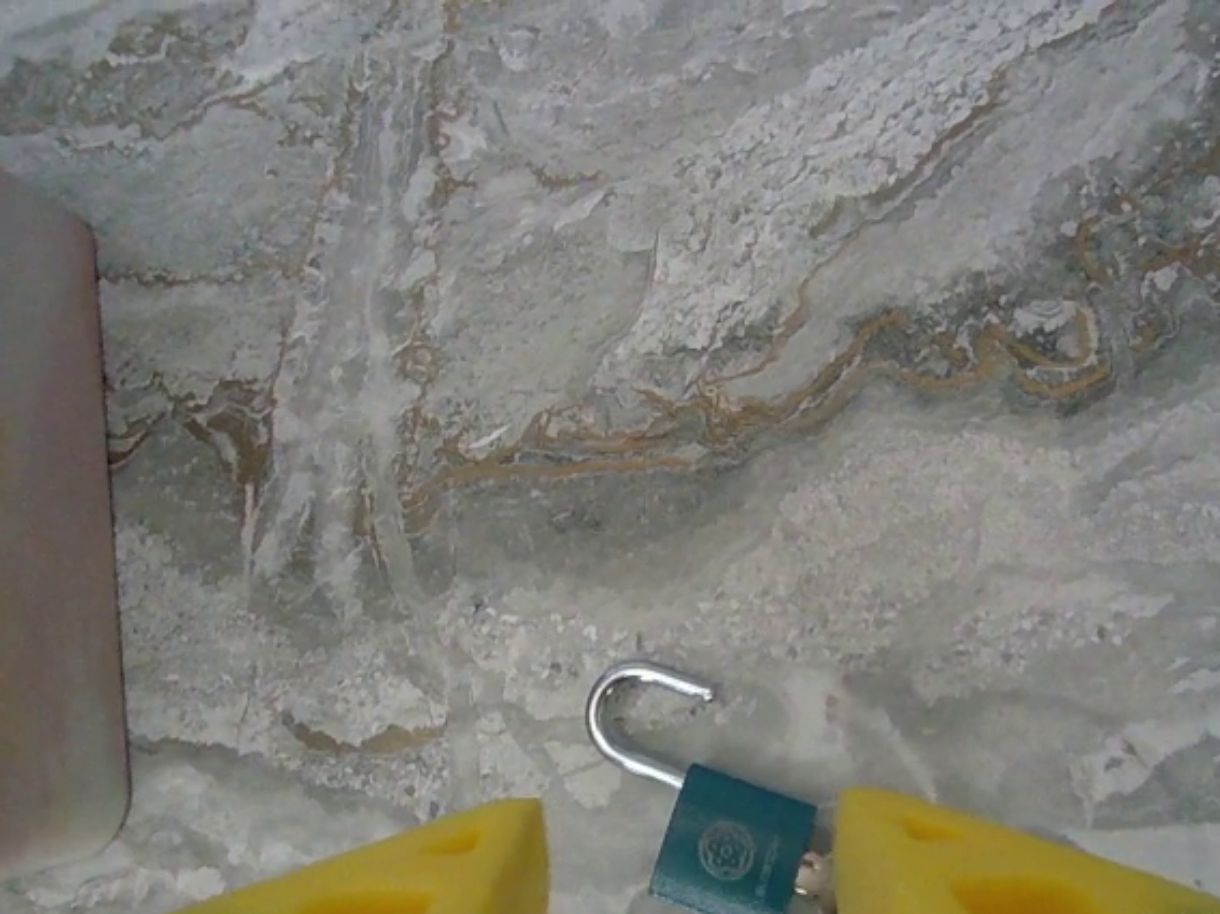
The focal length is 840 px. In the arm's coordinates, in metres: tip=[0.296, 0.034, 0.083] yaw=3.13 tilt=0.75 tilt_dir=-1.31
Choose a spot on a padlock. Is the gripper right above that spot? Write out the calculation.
Padlock: pixel (734, 854)
Spot straight below the gripper: (777, 801)
Offset right in the image ≈ -0.008 m
Offset up in the image ≈ -0.009 m
Image right, in the arm's axes = (cos(yaw), sin(yaw)) = (cos(3.13), sin(3.13)) = (-1.000, 0.012)
Image up, in the arm's axes = (-sin(yaw), cos(yaw)) = (-0.012, -1.000)
Move = offset right × image right + offset up × image up = -0.008 × (-1.000, 0.012) + (-0.009) × (-0.012, -1.000) = (0.008, 0.009) m
Goal = tip + move = (0.296, 0.034) + (0.008, 0.009) = (0.304, 0.043) m
Distance to move = √(0.008² + 0.009²) = 0.012 m
Lined up (within 0.02 m)? 0.012 < 0.02, so yes
